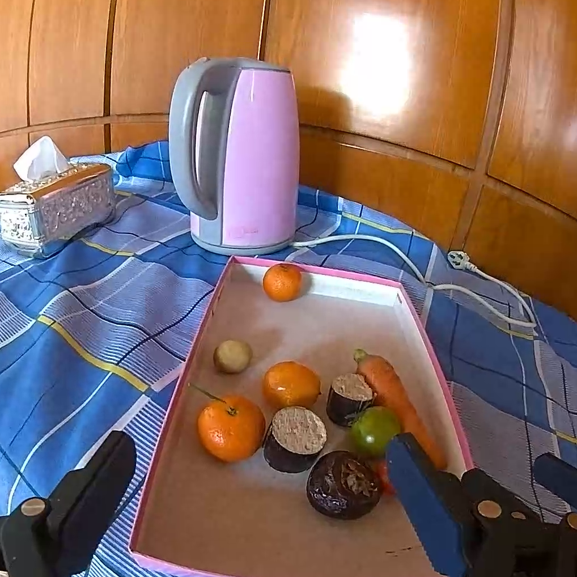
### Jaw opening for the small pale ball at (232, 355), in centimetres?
2.9

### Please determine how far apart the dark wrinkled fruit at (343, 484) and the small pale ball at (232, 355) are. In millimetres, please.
120

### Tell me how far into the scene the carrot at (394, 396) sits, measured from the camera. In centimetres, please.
22.2

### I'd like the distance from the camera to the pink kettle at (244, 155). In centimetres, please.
34.3

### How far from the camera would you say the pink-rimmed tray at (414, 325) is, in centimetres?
29.9

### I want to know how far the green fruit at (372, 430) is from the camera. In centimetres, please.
19.7

